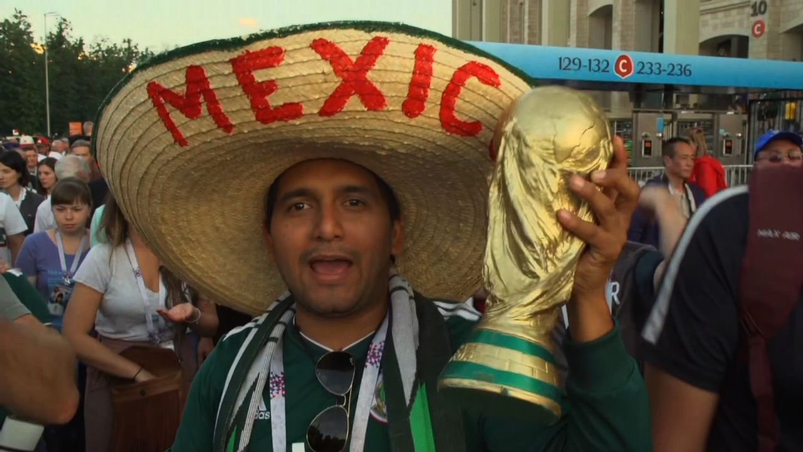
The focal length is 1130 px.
closest to cam between the trophy base and the sombrero at column 288, row 119? Answer: The trophy base.
Please identify which of point column 521, row 270 and point column 206, row 241 is nearest the camera. Answer: Point column 521, row 270.
Give me the depth of point column 133, row 138. Answer in metres. Roughly is fine. Answer: 1.6 m.
How far do you reckon the sombrero at column 288, row 119 is from point column 133, row 138? Answer in metres. Roughly is fine. Answer: 0.3 m.
What's the z-distance of point column 172, row 78 from the camera? Answer in metres. Roughly is fine. Answer: 1.5 m.
How far is point column 172, row 78 away from the trophy base at column 504, row 377? Answer in metres. Roughly is fine. Answer: 0.6 m.
